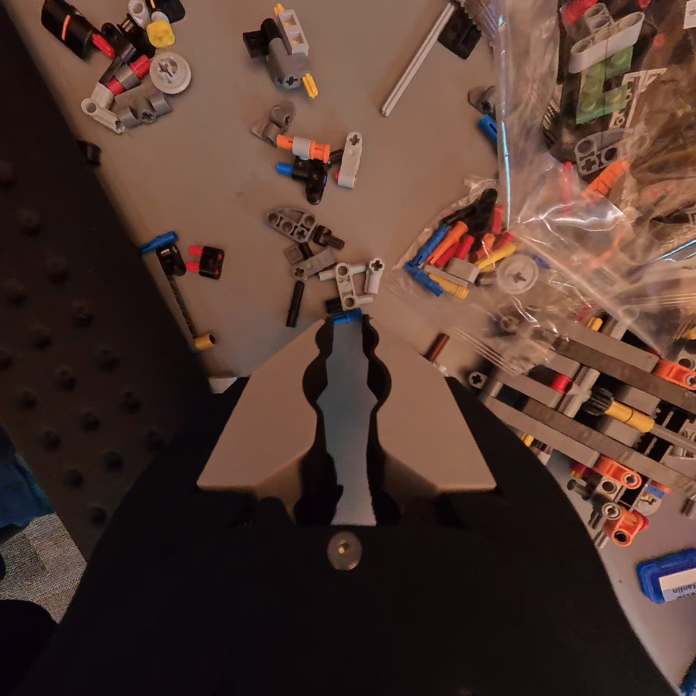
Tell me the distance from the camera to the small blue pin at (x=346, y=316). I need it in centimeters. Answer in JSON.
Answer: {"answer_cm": 15.3}
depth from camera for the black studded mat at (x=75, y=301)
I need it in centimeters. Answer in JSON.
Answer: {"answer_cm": 13.1}
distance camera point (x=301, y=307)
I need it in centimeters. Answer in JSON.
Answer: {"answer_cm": 15.5}
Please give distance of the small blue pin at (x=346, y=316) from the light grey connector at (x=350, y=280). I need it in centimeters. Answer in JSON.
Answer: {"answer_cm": 1.8}
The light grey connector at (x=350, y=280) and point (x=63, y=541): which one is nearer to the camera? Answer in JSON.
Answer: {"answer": "light grey connector at (x=350, y=280)"}
